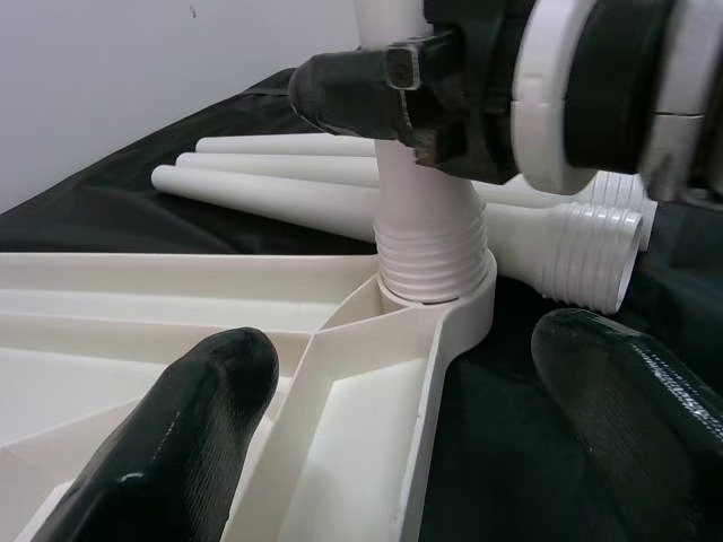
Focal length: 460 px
Prompt: For this image, is the camera closer to point 409,117 or not, when compared with point 197,386? Answer yes or no.
Response: No.

Prompt: For this image, is the camera closer to point 253,198 or not, when compared with point 163,404? Answer yes or no.
Response: No.

Prompt: For this image, is the camera closer to point 127,167 or not, when compared with point 312,381? Answer yes or no.
Response: No.

Prompt: Less than 600 mm from the camera: is that where point 278,248 is? Answer yes or no.
Response: Yes.

